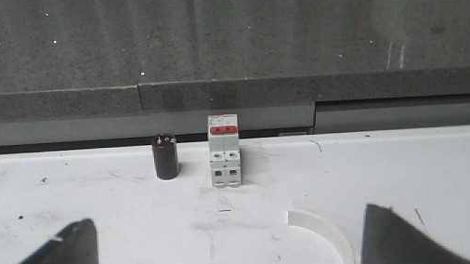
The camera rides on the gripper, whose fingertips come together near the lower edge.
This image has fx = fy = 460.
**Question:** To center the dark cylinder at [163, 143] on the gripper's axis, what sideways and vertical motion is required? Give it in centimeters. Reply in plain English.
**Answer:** To line the gripper up with the dark cylinder at [163, 143] in its own frame, it should move 7.9 cm to the left and 13.7 cm down.

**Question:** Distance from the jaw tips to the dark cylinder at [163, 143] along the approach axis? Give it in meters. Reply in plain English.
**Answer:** Along where the gripper points, the separation between its tips and the dark cylinder at [163, 143] is 0.399 m.

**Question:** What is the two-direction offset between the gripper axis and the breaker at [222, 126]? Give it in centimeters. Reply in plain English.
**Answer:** The alignment correction needed for the breaker at [222, 126] in the gripper frame is 0.8 cm to the left and 11.4 cm down.

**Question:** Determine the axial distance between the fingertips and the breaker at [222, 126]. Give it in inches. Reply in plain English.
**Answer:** The forward distance from the fingertips along the gripper's pointing direction to the breaker at [222, 126] is 15.4 in.

